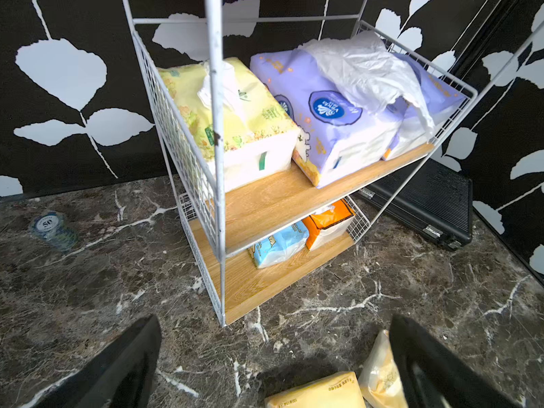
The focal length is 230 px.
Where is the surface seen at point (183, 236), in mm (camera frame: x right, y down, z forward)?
(-167, 57, 440)

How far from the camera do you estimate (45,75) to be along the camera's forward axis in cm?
33.5

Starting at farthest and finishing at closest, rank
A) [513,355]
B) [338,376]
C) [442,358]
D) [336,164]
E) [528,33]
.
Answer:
[528,33] → [513,355] → [338,376] → [336,164] → [442,358]

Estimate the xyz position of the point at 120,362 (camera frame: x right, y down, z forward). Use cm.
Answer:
(-4.5, 4.4, 7.0)

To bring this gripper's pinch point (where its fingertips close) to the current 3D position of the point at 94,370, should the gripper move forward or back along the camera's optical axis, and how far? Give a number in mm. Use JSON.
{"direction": "back", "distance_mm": 32}

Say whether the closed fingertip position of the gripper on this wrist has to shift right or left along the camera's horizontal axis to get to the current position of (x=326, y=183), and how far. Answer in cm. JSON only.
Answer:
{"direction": "right", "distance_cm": 4.8}

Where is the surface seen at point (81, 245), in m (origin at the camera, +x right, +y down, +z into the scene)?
(-0.327, 0.066, 0.405)

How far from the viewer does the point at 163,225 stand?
17.57 inches

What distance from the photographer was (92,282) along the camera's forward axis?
377 mm

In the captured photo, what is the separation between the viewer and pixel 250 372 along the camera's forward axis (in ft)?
1.122

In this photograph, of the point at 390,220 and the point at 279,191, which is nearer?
the point at 279,191

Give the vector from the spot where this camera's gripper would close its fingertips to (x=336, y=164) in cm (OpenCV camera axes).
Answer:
(5.3, -8.0, 10.1)

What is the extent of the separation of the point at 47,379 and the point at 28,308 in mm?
103

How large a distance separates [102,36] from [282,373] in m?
0.523

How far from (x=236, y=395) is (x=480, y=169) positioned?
797 mm

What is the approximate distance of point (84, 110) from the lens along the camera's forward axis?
387 mm

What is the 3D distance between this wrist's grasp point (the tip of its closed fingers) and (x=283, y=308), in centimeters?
32.4

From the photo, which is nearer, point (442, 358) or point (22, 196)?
point (442, 358)

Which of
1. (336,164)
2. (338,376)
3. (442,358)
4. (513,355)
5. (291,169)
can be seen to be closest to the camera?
(442,358)

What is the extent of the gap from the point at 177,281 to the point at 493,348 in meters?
0.577

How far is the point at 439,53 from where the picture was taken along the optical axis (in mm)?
567

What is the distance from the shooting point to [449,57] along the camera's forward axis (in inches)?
23.21

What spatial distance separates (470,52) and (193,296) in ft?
2.841

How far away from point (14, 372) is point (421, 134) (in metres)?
0.560

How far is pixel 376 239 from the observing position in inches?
19.76

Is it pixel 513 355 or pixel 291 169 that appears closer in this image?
pixel 291 169

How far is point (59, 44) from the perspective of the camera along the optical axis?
1.031 feet
